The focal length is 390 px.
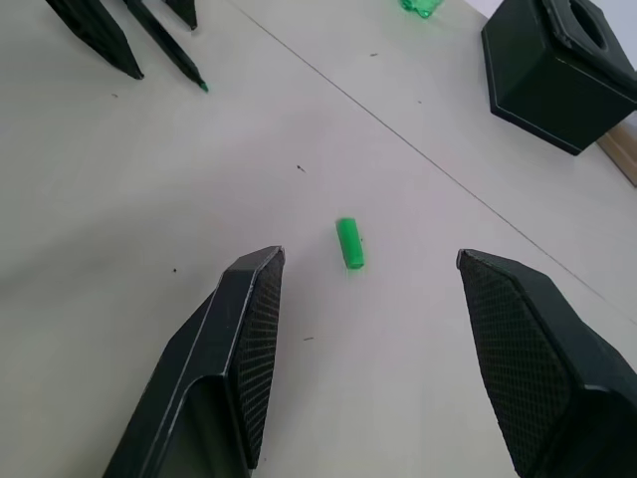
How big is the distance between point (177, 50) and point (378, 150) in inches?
5.84

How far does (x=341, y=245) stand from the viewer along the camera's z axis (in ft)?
0.701

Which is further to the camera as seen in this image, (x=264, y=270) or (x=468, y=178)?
(x=468, y=178)

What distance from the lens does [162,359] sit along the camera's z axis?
2.41 inches

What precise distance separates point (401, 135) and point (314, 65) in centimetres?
9.0

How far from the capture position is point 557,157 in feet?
1.343

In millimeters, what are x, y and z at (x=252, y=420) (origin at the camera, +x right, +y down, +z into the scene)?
(-11, 32, 68)

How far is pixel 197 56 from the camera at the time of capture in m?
0.258

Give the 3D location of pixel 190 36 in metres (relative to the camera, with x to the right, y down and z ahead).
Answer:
(-0.085, -0.138, 0.266)

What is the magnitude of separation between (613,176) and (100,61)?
1.676 feet

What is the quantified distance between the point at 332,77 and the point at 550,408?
0.298 metres

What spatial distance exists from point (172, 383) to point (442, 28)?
0.523 m

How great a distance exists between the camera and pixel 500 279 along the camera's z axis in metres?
0.077

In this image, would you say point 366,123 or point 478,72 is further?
point 478,72

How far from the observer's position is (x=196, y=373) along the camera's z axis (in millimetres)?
58

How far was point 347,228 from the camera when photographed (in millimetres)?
215

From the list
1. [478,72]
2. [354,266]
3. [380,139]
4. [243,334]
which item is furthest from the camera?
[478,72]

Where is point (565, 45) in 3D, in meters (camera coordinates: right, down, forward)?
(0.222, -0.170, 0.344)

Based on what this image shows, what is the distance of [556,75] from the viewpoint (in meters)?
0.357

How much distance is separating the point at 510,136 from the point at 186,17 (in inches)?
12.33

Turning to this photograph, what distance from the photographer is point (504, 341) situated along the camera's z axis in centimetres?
7.6

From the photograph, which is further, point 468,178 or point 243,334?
point 468,178

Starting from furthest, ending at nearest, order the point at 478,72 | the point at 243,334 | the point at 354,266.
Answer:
1. the point at 478,72
2. the point at 354,266
3. the point at 243,334
